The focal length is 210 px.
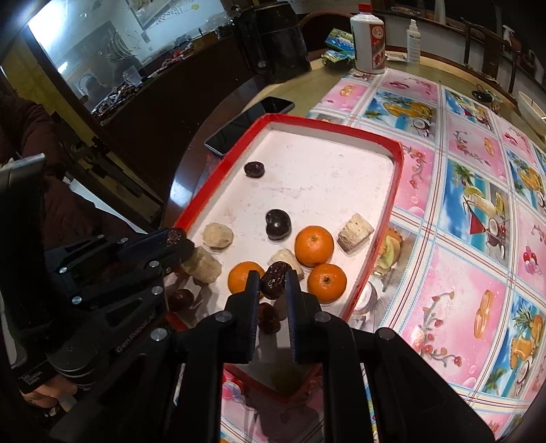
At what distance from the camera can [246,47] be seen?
35.9 cm

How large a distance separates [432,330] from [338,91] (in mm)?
408

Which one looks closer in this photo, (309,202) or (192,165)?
(309,202)

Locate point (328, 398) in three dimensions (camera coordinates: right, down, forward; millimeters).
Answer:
(16, 47, 40)

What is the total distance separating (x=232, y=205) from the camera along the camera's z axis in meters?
0.256

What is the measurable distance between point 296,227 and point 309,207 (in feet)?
0.091

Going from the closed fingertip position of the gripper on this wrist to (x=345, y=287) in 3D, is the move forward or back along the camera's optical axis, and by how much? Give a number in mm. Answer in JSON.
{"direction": "forward", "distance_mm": 35}

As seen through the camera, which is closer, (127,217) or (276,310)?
(276,310)

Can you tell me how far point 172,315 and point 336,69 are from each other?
23.29 inches

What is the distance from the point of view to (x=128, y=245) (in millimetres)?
139

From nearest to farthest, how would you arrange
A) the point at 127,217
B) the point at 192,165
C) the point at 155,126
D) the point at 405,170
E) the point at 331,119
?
the point at 405,170 → the point at 331,119 → the point at 192,165 → the point at 155,126 → the point at 127,217

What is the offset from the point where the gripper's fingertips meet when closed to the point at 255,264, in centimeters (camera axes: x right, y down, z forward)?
(-1.5, 0.0, 5.6)

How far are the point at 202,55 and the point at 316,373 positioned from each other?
139.5cm

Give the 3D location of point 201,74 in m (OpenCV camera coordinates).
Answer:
(-0.405, -0.880, 0.951)

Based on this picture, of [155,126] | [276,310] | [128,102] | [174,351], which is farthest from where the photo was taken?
[155,126]

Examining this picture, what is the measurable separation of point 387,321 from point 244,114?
0.383 meters

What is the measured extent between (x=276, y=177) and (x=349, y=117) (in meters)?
0.165

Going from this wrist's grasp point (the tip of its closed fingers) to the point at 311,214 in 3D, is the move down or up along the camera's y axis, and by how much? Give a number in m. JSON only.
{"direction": "up", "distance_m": 0.048}

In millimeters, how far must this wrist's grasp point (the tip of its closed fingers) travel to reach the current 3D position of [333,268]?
64

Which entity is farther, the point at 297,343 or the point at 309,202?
the point at 309,202

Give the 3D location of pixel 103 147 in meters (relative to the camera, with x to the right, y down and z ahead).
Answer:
(-0.888, -0.408, 0.794)

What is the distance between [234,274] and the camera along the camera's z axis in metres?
0.178

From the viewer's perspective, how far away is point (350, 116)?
0.945 ft

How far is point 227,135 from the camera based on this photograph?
0.330 metres

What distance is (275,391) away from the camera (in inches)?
5.38

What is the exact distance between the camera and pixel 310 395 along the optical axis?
0.459ft

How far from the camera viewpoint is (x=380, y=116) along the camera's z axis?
0.901ft
